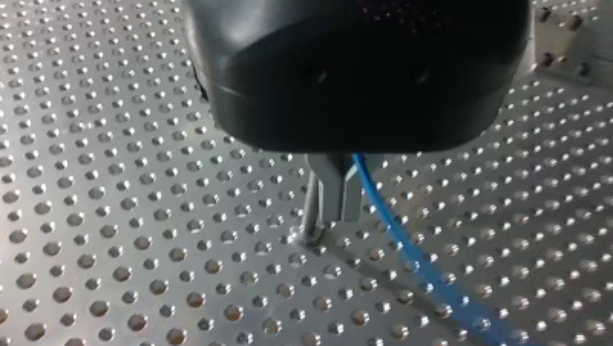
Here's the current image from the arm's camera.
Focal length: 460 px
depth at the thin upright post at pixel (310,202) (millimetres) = 240
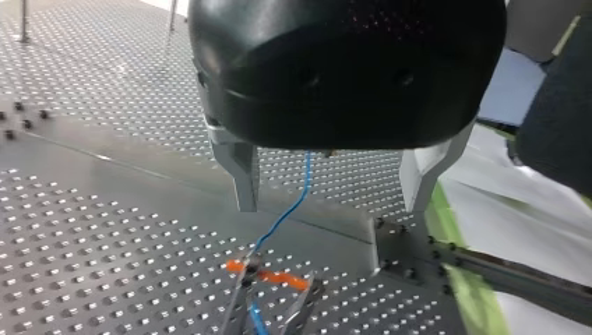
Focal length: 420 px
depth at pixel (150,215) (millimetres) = 418
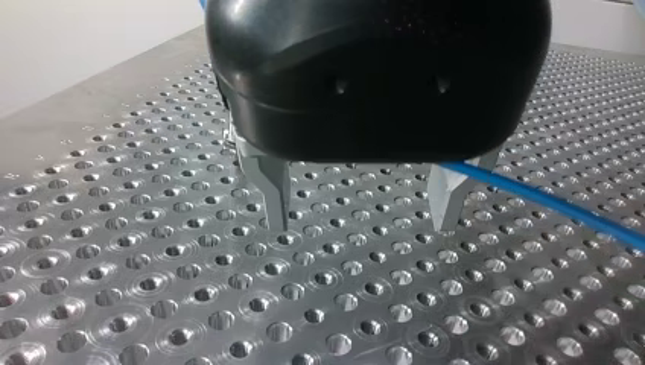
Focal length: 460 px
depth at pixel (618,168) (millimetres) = 303
